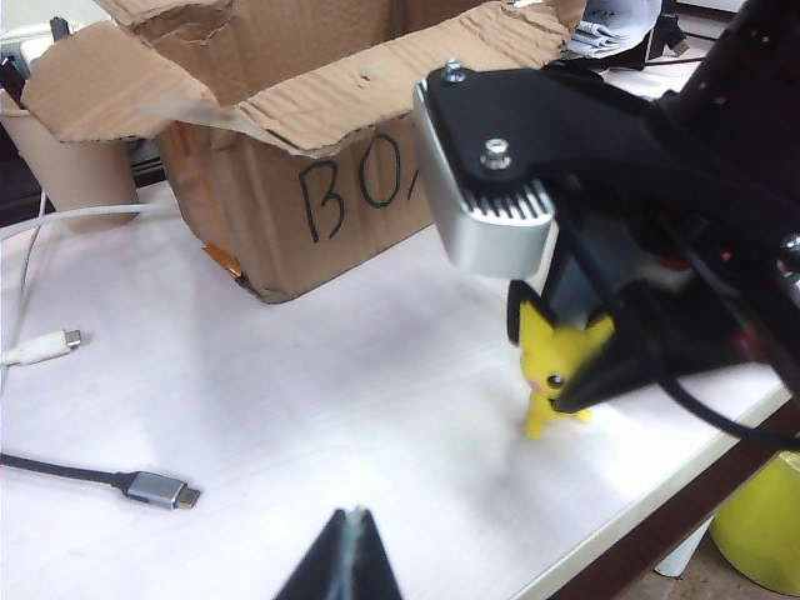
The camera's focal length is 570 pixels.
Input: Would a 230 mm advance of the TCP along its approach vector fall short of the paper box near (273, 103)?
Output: no
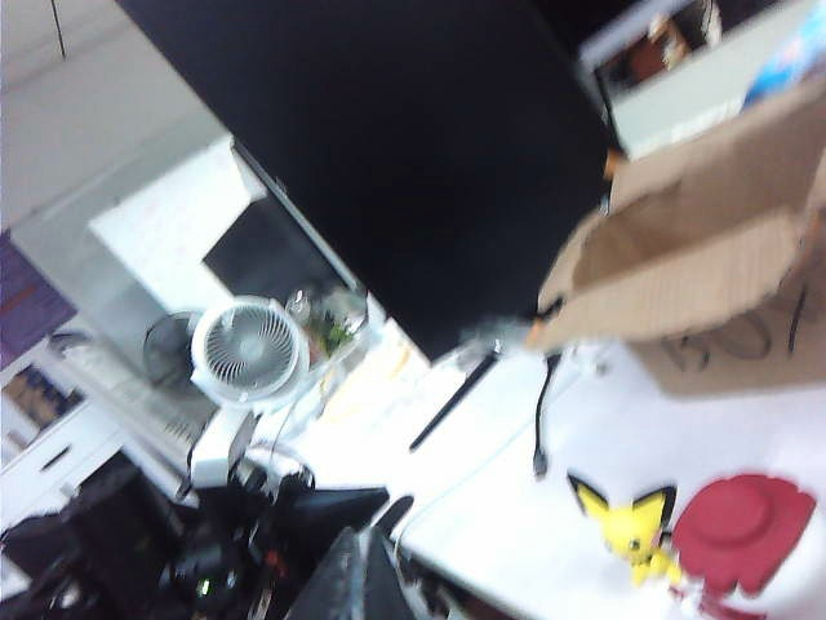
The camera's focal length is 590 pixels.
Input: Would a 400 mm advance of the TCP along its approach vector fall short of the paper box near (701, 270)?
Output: no
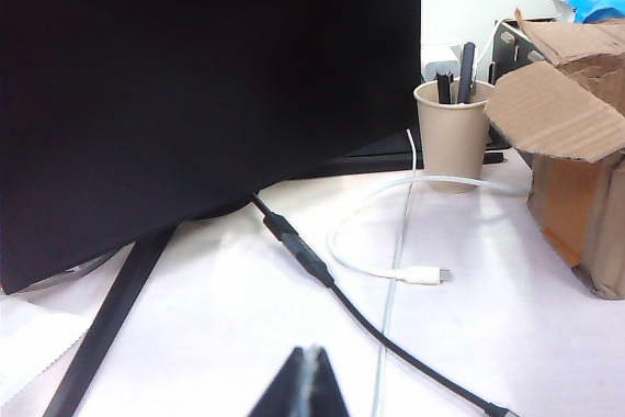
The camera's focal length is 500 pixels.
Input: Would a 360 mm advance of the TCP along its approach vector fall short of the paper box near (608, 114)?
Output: no
